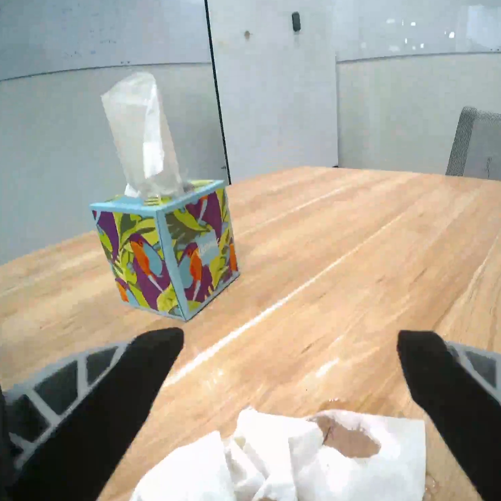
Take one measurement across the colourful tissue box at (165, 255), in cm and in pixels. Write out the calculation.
Real span ~ 14.6 cm
Opposite edges: (111, 266), (233, 242)
Apparent span = sqrt((233 - 111)**2 + (266 - 242)**2) = 124 px
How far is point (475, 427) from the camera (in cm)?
6.8
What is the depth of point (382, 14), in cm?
239.5
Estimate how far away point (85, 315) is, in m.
0.378
